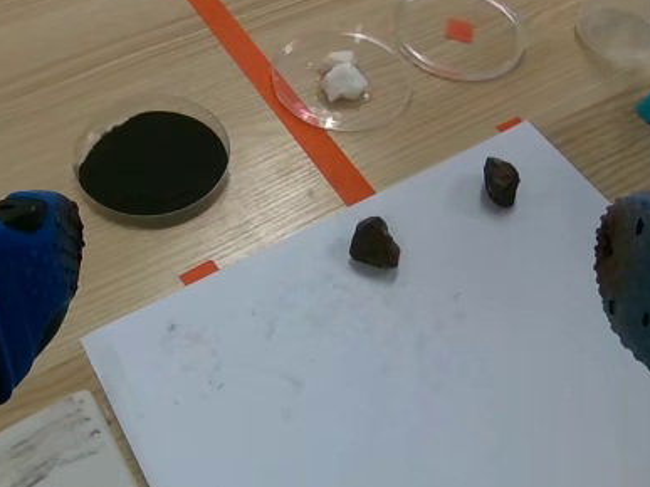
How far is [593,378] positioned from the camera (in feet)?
1.096

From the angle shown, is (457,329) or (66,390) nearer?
(66,390)

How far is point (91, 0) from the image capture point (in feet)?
1.468

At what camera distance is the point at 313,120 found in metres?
0.407

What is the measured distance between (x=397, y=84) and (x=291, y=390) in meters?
0.218

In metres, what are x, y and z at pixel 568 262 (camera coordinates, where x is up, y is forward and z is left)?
(-0.010, 0.370, -0.133)

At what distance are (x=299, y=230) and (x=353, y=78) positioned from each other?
0.373 feet

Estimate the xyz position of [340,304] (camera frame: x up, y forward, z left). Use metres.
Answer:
(-0.031, 0.341, -0.007)

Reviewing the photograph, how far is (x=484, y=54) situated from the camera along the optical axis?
0.456 m

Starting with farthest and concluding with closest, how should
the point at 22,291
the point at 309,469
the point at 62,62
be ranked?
the point at 62,62 > the point at 309,469 > the point at 22,291

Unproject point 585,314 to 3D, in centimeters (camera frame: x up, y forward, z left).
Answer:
(-3.7, 35.3, -13.5)

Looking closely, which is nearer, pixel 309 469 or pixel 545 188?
pixel 309 469

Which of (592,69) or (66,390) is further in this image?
(592,69)

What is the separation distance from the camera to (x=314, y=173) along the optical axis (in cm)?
38.5

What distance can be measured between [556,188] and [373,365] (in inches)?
6.38

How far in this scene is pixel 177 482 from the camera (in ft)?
0.936

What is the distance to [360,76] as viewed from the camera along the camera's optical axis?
41.7 centimetres

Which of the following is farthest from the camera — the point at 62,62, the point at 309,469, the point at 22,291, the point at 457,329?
the point at 62,62

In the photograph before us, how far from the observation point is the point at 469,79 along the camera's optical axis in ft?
1.446

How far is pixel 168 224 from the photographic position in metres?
0.357

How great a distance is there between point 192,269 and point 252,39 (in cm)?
18.2

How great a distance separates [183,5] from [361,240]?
0.230 m

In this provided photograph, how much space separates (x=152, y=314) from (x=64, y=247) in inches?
9.03
